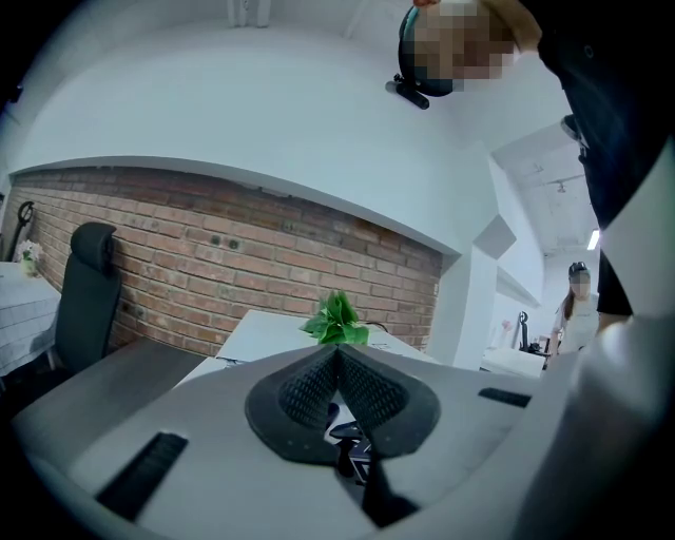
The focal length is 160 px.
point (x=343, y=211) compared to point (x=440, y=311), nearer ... point (x=343, y=211)
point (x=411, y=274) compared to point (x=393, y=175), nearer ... point (x=393, y=175)
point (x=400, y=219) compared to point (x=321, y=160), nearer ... point (x=321, y=160)
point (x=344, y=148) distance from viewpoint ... 0.520m
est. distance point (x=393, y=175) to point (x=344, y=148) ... 0.233m
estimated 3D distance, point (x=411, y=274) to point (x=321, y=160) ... 0.676m
